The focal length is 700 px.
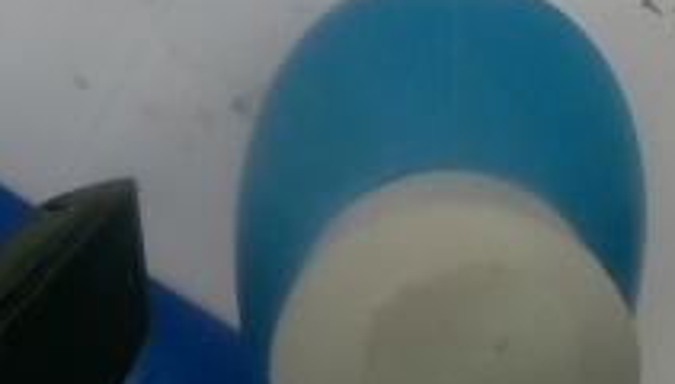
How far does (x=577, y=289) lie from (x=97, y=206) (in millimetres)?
64

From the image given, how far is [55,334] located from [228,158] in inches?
6.93

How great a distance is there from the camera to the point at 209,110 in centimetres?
24.7

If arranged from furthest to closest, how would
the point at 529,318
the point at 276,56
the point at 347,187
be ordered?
the point at 276,56 → the point at 347,187 → the point at 529,318

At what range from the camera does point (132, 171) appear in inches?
10.04

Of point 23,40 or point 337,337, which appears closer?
point 337,337

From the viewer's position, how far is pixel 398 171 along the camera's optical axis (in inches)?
2.73

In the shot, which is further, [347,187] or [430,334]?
[347,187]

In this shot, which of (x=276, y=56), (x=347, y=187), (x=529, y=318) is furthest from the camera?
(x=276, y=56)

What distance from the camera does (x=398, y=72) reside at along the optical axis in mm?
80

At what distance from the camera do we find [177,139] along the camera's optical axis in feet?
0.822

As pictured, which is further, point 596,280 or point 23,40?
point 23,40

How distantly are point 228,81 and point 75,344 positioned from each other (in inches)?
6.72

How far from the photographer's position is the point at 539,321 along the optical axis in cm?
4.8

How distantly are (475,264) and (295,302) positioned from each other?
0.059ft

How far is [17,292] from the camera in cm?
7.2

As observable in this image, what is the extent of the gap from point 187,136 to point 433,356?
0.211 meters

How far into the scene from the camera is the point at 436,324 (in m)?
0.049

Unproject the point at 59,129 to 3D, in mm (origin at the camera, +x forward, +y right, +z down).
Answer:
(253, -100, -23)

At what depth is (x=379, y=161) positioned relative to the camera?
0.072 metres

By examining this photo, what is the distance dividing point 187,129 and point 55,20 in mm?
58

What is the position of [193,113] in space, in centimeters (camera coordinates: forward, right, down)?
(24.7, -5.1, -2.8)

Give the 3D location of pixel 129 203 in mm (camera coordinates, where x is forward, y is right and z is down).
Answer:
(99, -29, 2)
